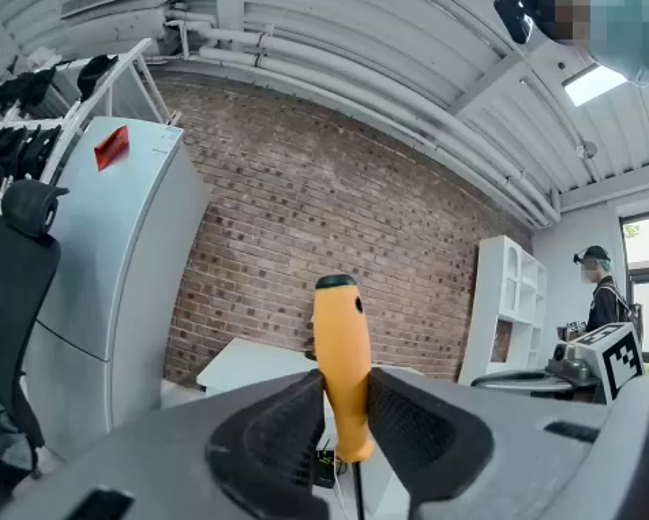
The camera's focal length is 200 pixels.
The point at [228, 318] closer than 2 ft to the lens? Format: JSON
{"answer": false}
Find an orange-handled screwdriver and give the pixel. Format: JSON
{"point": [341, 366]}
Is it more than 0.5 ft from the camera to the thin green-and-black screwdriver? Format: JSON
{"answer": null}
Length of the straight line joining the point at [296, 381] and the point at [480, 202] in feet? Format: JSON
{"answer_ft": 8}
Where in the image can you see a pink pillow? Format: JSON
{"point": null}
